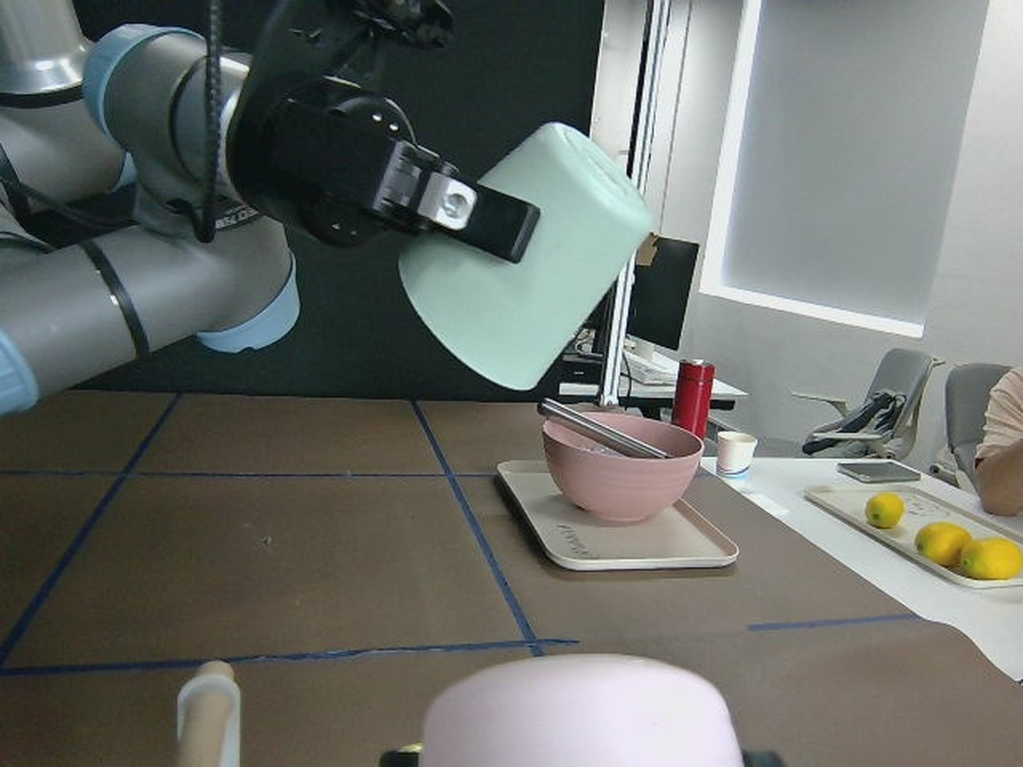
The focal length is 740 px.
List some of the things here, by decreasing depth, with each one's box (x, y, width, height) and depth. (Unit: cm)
1. smartphone: [838, 460, 83, 24], 155.5 cm
2. white paper cup: [716, 431, 42, 45], 137.2 cm
3. beige rectangular tray: [804, 483, 219, 107], 134.5 cm
4. red bottle: [671, 360, 44, 78], 131.8 cm
5. yellow lemon: [865, 492, 40, 37], 122.3 cm
6. yellow lemon: [914, 521, 58, 46], 109.7 cm
7. yellow lemon: [959, 537, 64, 43], 104.5 cm
8. metal tongs: [537, 398, 134, 61], 92.1 cm
9. beige rectangular tray: [497, 460, 241, 110], 86.2 cm
10. pink bowl: [542, 412, 161, 111], 83.1 cm

